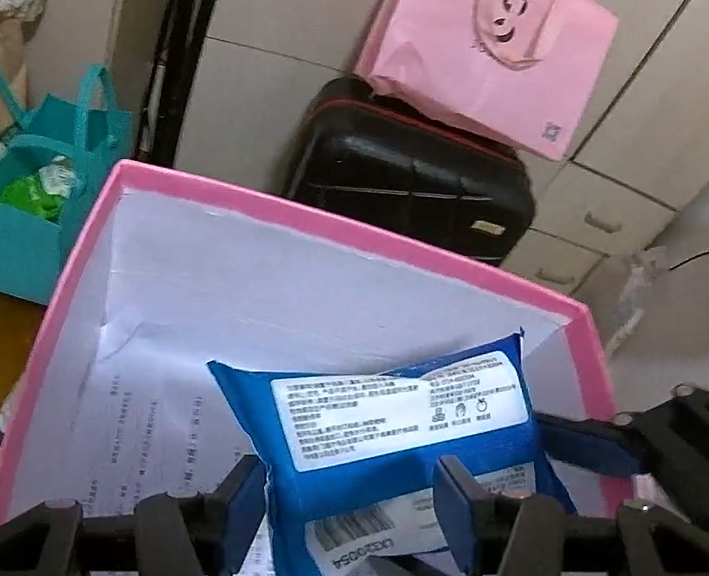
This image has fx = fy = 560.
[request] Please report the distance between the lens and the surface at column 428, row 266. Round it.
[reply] 22 cm
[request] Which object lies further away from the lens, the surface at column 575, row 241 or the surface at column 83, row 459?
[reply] the surface at column 575, row 241
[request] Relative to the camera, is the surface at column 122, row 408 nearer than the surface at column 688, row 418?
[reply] no
